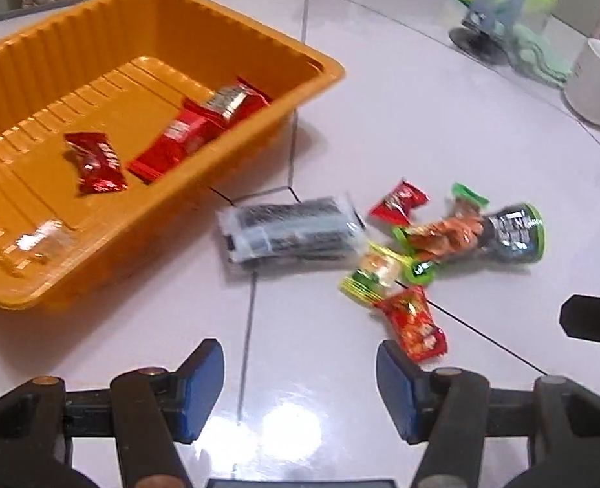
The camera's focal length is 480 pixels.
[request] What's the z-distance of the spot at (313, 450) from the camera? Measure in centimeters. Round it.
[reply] 23cm
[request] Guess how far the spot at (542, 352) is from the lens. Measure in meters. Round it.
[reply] 0.30m
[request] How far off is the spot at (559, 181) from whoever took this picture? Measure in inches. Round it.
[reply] 17in
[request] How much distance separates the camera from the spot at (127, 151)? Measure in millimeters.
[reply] 332mm
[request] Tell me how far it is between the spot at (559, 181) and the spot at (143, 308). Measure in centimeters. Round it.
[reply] 39cm
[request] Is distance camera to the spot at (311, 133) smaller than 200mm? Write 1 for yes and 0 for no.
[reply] 0
